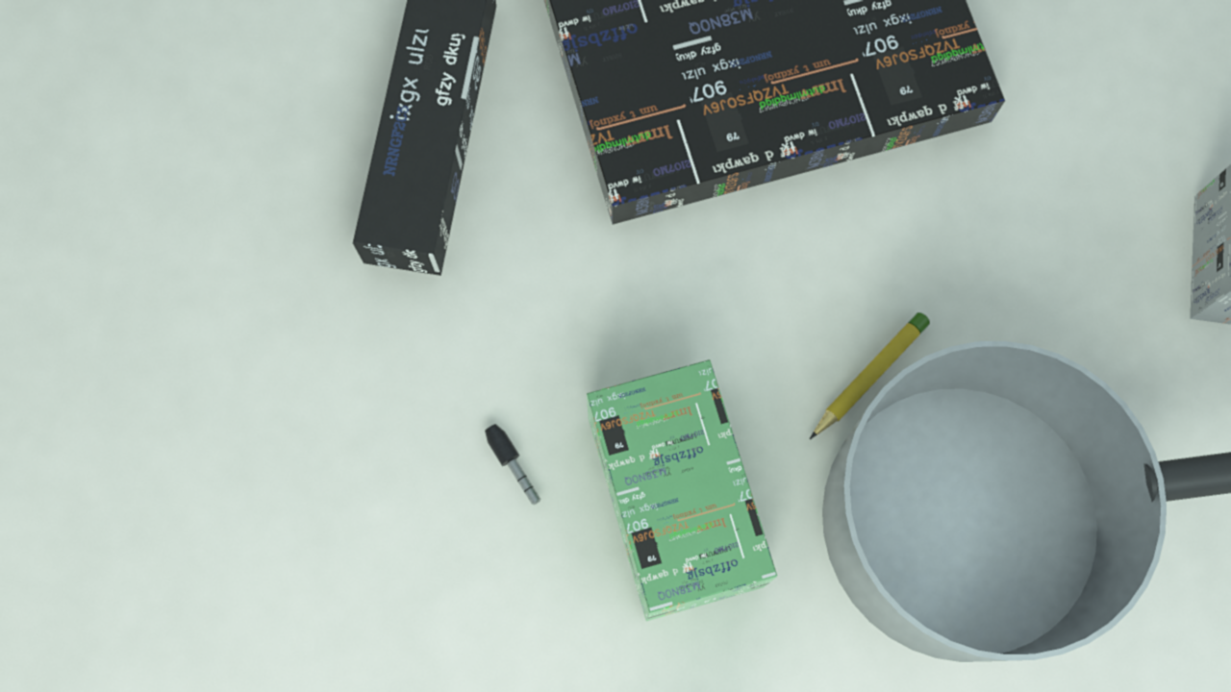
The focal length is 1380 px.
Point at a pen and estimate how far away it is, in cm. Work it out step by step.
Location: (872, 372)
Opposite edges: (809, 439), (925, 316)
Size in pixels = sqrt((925 - 809)**2 + (439 - 316)**2) = 169 px
Actual size ~ 10.5 cm
Distance = focal length * actual size / size in pixels = 1380 * 10.5 / 169 = 85.7 cm
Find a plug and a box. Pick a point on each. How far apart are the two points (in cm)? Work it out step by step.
Plug: pixel (510, 459), depth ~ 81.9 cm
Box: pixel (679, 490), depth ~ 75.3 cm
Difference across the image ~ 9.8 cm
Depth difference = 81.9 - 75.3 = 6.6 cm
Straight-line distance = sqrt(difference across the image**2 + depth difference**2) = sqrt(9.8**2 + 6.6**2) = 11.8 cm
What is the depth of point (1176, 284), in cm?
85.9
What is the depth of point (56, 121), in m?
0.884
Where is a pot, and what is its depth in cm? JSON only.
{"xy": [1001, 505], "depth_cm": 81.9}
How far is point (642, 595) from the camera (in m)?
0.754
